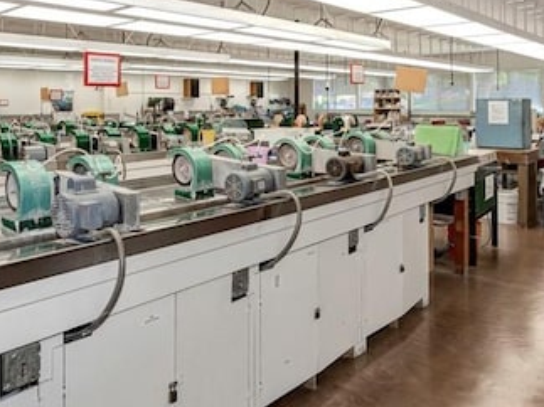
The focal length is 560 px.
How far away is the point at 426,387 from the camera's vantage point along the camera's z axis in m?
2.87

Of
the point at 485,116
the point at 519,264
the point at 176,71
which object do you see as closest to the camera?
the point at 519,264

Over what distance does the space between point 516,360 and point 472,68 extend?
1083 cm

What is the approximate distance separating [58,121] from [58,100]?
1.73 m

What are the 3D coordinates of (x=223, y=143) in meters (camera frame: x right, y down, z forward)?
(-0.25, -0.30, 2.76)

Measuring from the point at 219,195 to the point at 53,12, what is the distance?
2.93 meters

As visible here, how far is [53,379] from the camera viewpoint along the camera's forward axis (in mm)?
1547

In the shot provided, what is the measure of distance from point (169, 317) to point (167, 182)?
1.12 metres

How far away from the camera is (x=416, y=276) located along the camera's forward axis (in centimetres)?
378

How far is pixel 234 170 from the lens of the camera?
7.61 ft

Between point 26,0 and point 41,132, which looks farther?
point 41,132

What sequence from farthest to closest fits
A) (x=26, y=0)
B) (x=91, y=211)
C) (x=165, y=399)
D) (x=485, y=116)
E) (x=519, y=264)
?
(x=485, y=116)
(x=519, y=264)
(x=26, y=0)
(x=165, y=399)
(x=91, y=211)

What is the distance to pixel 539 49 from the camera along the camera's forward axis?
814 centimetres

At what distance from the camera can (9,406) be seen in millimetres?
1441

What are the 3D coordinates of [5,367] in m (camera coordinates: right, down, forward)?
(-0.70, 0.43, 1.43)

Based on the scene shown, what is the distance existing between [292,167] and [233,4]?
219 inches

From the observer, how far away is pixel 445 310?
3948 mm

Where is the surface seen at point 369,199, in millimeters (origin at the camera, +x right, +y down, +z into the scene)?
(499, -27, 3062)

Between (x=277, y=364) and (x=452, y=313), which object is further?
(x=452, y=313)

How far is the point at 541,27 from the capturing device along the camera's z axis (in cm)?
998

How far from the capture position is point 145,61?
34.6ft

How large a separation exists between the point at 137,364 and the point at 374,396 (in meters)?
1.36

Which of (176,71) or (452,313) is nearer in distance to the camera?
(452,313)
